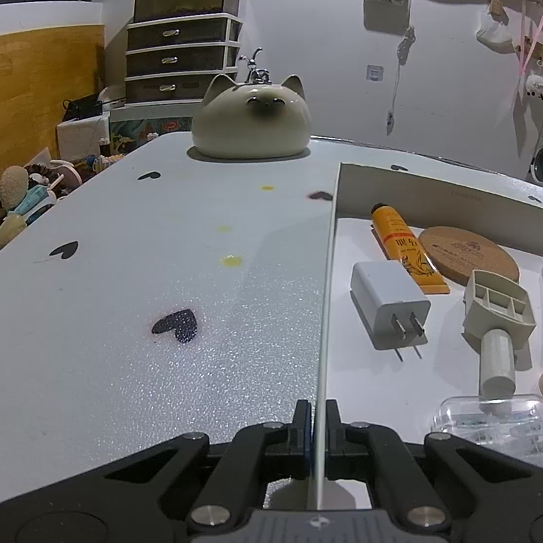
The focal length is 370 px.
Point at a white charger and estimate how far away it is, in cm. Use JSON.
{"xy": [391, 303], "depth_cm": 20.5}
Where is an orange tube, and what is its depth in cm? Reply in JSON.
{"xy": [402, 246], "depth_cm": 27.8}
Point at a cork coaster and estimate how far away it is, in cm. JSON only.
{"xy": [456, 250], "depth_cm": 29.5}
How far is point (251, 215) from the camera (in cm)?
32.7
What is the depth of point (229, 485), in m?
0.07
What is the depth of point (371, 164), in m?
0.50
